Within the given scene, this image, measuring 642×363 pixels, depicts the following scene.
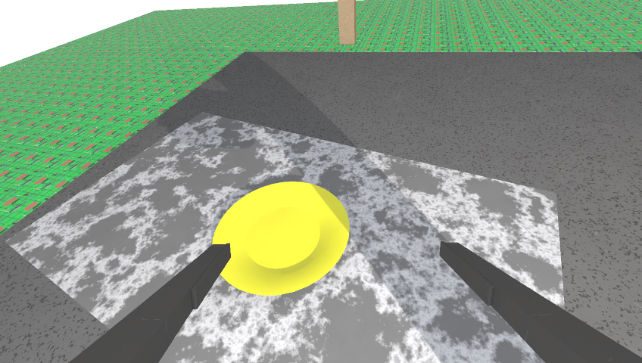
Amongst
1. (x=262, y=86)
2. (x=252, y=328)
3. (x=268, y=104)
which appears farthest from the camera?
(x=262, y=86)

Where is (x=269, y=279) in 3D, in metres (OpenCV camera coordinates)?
(-0.051, 0.098, 0.275)

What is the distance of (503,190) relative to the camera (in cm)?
34.5

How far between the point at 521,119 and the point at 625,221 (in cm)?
21.1

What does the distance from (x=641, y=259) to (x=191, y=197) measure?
0.511m

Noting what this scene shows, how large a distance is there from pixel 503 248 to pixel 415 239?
88 mm

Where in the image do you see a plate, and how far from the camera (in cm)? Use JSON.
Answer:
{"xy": [282, 237], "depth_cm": 32.0}

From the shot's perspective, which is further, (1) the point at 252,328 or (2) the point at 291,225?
(2) the point at 291,225

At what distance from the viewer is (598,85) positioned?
50.6cm

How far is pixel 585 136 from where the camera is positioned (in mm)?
406

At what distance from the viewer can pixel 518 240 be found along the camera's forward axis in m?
0.293

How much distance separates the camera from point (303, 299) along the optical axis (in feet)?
0.881

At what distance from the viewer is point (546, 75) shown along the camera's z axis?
0.555 metres

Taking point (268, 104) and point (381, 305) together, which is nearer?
point (381, 305)

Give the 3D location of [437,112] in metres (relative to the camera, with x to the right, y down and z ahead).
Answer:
(0.207, -0.124, 0.493)

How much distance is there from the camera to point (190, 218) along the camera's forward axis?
0.362 meters

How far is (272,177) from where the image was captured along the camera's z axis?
0.406 m

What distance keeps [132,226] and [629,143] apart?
2.252 ft
